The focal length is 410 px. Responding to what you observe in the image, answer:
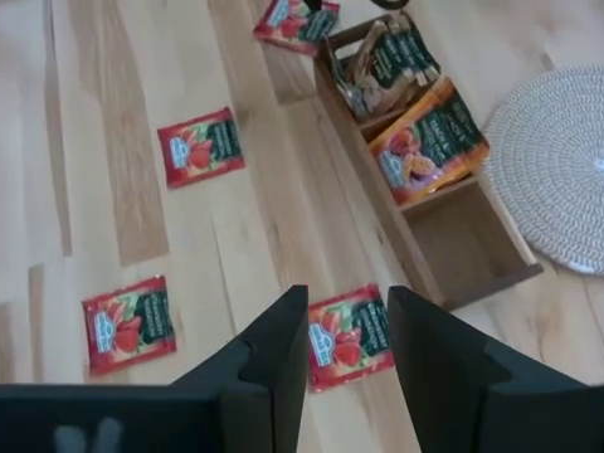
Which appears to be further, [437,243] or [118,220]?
[118,220]

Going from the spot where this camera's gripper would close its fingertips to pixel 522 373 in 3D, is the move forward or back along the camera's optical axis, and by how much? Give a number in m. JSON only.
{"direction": "back", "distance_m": 0.048}

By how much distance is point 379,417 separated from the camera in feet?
1.00

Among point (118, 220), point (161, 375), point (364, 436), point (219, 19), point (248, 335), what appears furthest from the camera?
point (219, 19)

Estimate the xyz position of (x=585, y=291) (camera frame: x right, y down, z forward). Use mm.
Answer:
(224, 51, 315)

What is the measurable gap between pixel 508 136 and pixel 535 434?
0.36 m

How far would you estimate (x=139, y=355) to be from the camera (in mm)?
334

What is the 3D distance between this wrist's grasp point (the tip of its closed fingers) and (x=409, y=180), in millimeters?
229

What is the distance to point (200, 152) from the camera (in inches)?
15.39

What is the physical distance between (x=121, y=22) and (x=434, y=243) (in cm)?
41.5

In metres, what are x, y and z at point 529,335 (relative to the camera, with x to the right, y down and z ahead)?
(0.176, 0.084, 0.310)

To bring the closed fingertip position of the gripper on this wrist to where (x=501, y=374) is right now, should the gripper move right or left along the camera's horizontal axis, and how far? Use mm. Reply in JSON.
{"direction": "right", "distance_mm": 18}

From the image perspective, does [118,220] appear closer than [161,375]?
No

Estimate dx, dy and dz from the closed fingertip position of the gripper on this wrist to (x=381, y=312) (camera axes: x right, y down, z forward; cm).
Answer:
(5.1, 4.9, 21.6)

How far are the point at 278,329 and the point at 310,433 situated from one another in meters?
0.27

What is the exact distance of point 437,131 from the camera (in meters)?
0.30

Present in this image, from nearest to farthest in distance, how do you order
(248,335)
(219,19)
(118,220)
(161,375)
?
(248,335)
(161,375)
(118,220)
(219,19)

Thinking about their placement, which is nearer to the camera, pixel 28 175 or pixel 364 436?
pixel 364 436

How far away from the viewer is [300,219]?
0.36 m

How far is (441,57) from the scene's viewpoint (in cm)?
40.0

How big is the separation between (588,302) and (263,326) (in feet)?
1.09

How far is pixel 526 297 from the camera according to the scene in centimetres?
32.0

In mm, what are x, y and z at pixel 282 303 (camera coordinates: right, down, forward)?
(-4, 18, 93)

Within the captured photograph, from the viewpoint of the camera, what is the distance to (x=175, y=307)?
0.35 m

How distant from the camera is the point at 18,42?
46.7 centimetres

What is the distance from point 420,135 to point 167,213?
231mm

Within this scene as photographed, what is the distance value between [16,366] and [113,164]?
19.7 cm
